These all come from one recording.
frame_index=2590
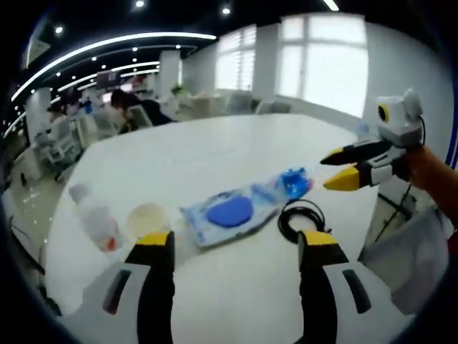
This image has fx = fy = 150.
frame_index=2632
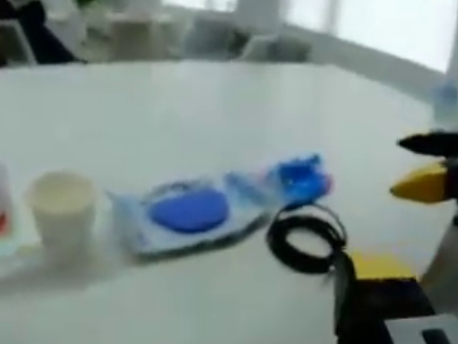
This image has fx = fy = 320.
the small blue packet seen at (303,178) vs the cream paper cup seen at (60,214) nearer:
the cream paper cup
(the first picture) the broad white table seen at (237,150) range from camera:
618 millimetres
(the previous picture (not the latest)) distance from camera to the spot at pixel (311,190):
410 millimetres
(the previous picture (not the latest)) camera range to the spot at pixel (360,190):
406 millimetres
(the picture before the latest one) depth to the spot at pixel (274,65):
2449 millimetres
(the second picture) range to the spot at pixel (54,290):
262 millimetres
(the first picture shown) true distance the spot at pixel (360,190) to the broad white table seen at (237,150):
514 millimetres
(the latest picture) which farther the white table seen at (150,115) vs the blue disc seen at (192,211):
the white table
